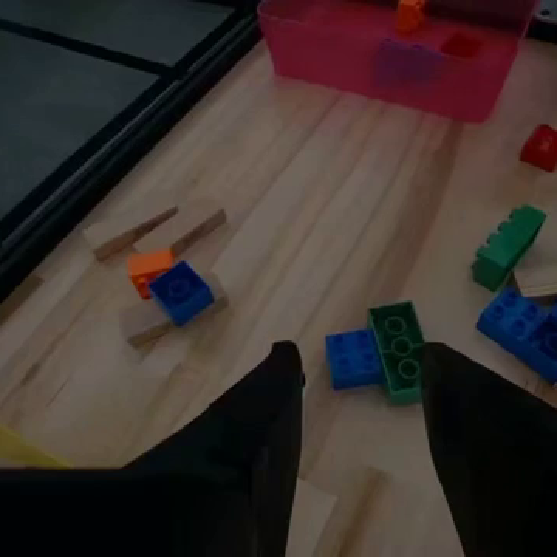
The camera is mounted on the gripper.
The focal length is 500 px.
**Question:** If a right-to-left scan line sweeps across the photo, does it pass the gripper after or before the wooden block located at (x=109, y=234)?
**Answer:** before

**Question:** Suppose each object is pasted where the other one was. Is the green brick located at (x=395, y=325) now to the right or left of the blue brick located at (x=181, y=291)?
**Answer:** left

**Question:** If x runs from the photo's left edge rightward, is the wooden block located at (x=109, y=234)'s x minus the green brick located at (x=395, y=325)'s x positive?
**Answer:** no

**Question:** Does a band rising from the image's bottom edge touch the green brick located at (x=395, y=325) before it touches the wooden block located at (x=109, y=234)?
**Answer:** yes

